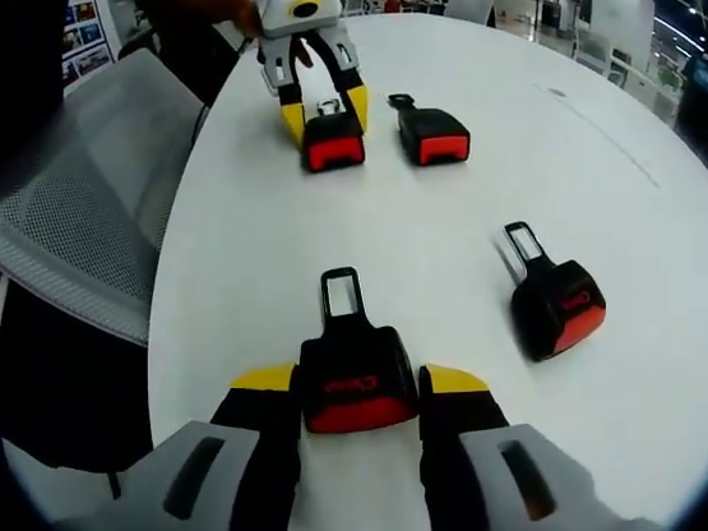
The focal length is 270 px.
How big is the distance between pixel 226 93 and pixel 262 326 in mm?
537

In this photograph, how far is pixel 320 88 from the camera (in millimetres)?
362

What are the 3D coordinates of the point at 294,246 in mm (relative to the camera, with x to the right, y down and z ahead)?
(-42, -13, 188)

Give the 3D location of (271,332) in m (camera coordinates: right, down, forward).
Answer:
(-0.050, 0.041, 0.154)

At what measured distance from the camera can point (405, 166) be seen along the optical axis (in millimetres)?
225

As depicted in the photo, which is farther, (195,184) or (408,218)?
(195,184)

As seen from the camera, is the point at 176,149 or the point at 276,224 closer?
the point at 276,224

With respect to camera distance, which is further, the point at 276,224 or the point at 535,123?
the point at 535,123

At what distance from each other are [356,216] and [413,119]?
0.363ft

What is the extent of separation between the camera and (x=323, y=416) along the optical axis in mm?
98

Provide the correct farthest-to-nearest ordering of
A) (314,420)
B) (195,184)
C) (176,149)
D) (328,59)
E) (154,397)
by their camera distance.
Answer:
(176,149) → (195,184) → (328,59) → (154,397) → (314,420)

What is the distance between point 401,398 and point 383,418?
11mm

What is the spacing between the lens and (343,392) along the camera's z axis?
10.1 centimetres

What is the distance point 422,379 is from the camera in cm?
10.7

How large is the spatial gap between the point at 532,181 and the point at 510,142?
2.71 inches

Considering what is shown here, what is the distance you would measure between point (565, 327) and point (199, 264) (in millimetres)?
248

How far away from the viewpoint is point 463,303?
15.1 cm

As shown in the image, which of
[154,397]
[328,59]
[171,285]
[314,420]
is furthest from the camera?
[328,59]

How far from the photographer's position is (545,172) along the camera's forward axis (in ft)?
0.68

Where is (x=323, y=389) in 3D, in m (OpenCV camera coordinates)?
(-0.012, 0.052, 0.103)

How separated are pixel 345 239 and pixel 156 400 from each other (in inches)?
7.04

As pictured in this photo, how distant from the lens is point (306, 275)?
0.570ft

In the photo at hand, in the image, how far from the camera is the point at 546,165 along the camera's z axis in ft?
0.70
